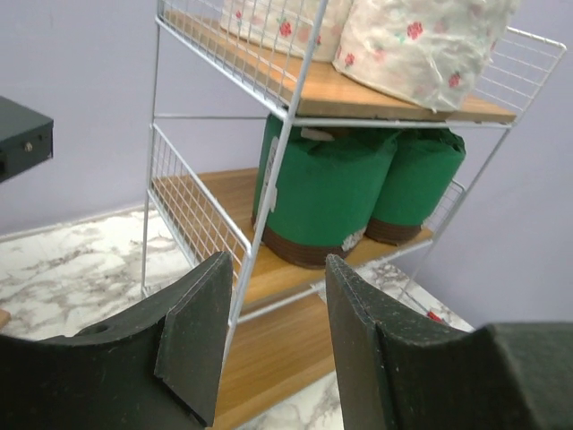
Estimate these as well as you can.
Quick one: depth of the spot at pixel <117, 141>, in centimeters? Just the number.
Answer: 62.6
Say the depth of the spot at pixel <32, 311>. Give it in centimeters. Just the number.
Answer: 47.9
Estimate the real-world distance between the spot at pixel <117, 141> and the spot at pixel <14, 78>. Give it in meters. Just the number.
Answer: 0.172
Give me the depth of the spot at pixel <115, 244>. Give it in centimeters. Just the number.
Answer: 62.0
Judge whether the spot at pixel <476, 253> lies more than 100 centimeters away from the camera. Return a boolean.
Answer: false
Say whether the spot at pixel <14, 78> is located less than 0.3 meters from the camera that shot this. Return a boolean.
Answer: false
